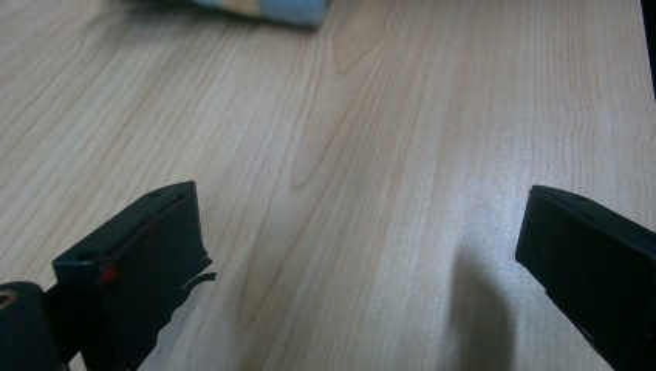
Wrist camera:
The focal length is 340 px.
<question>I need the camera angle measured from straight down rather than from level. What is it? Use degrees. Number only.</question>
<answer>28</answer>
